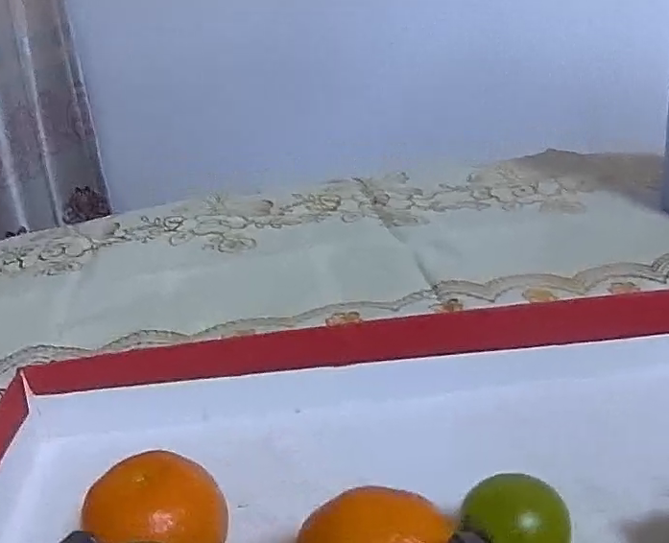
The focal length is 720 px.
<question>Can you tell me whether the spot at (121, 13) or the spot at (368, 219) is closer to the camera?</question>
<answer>the spot at (368, 219)</answer>
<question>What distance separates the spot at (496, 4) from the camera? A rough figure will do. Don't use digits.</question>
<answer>one hundred one centimetres</answer>
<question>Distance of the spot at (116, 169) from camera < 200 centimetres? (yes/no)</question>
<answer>yes</answer>
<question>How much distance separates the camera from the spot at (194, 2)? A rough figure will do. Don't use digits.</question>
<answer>one hundred eleven centimetres</answer>
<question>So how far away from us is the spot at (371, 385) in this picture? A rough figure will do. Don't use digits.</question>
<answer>twenty-eight centimetres</answer>
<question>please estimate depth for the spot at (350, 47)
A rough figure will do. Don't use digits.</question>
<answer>one hundred nine centimetres</answer>
